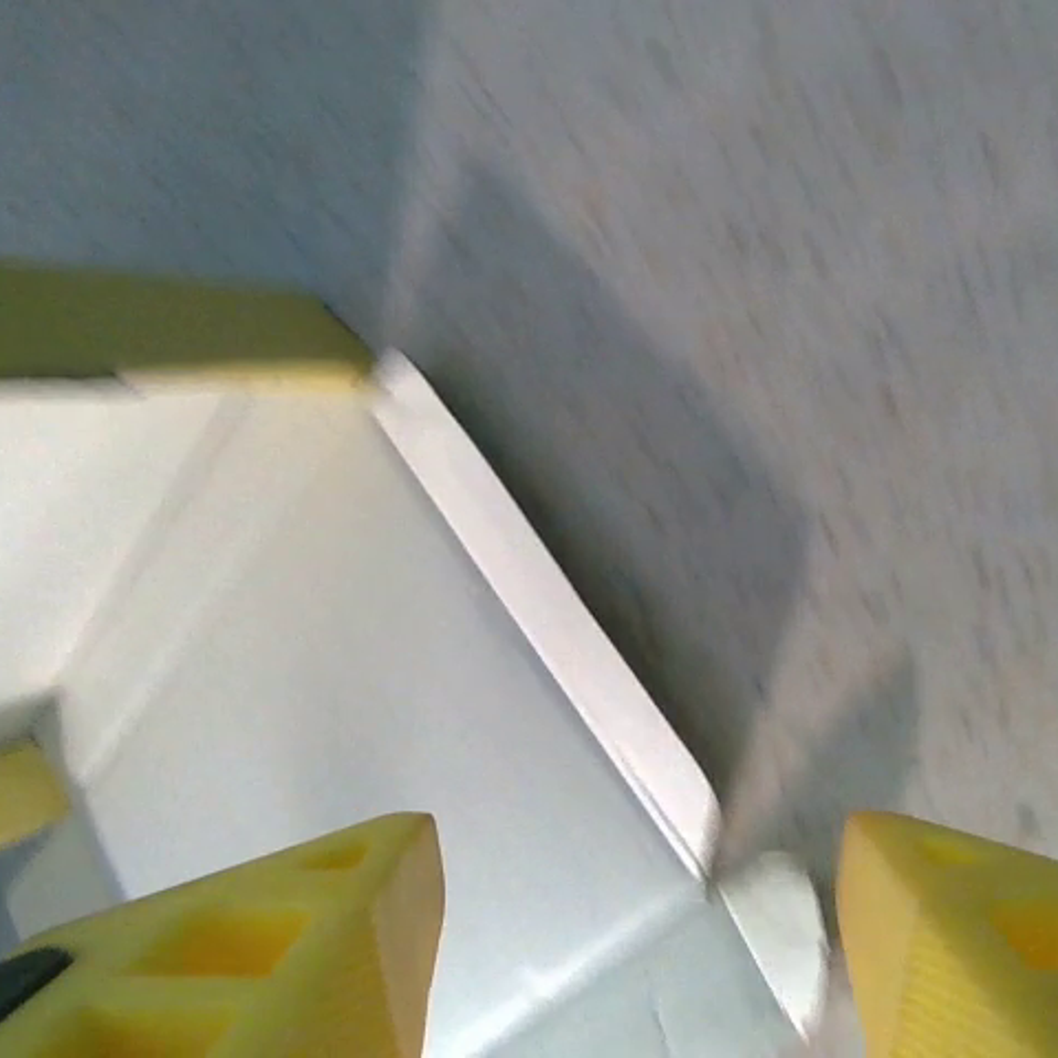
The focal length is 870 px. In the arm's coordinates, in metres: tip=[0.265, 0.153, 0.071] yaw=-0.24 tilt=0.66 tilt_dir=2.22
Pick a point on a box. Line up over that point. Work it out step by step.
Box: at (362, 662)
Spot straight below the gripper: (834, 716)
Gap right in the picture ≈ -0.115 m
Gap up in the picture ≈ -0.001 m
Picture right, in the arm's axes = (cos(yaw), sin(yaw)) = (cos(-0.24), sin(-0.24)) = (0.971, -0.238)
Picture up, in the arm's axes = (-sin(yaw), cos(yaw)) = (0.238, 0.971)
Move = gap right × picture right + gap up × picture up = -0.115 × (0.971, -0.238) + (-0.001) × (0.238, 0.971) = (-0.112, 0.026) m
Goal = tip + move = (0.265, 0.153) + (-0.112, 0.026) = (0.153, 0.179) m
Length of the move = √((-0.112)² + 0.026²) = 0.115 m
Lined up before moving (within 0.02 m)? 0.115 ≥ 0.02, so no
